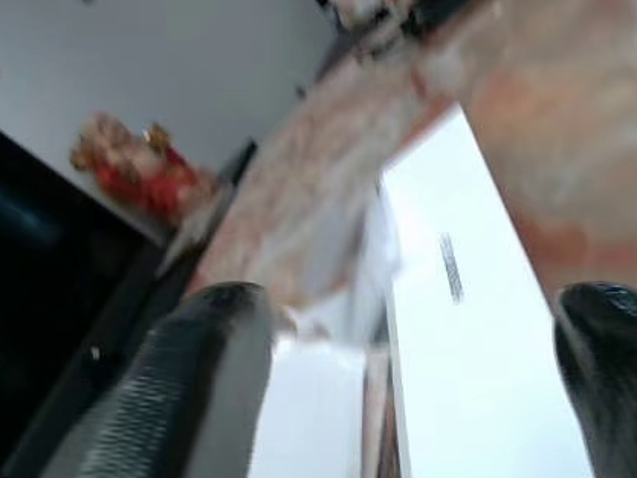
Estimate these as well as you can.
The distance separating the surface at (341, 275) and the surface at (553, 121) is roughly 0.166 m.
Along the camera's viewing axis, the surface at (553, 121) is 0.330 m out.
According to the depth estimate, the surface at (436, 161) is 0.339 m from the camera.
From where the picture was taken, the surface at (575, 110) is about 0.320 m away.
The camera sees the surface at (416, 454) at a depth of 0.207 m.
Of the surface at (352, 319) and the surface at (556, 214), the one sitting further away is the surface at (352, 319).
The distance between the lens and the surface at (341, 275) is 0.414 m.
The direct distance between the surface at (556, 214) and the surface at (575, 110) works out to 0.077 m.
